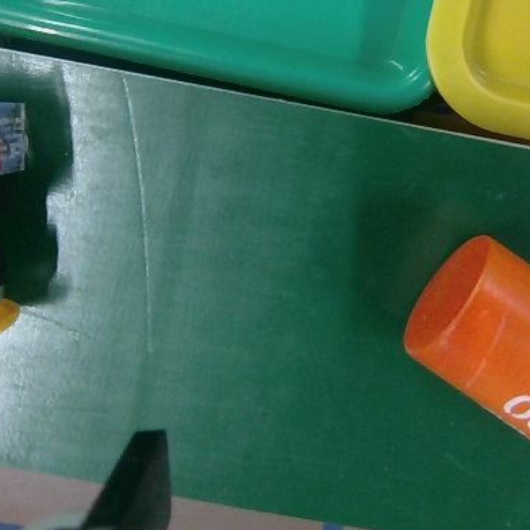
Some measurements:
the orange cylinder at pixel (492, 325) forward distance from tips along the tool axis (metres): 0.028
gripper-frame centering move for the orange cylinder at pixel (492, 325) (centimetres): right: 4.2, up: 2.2
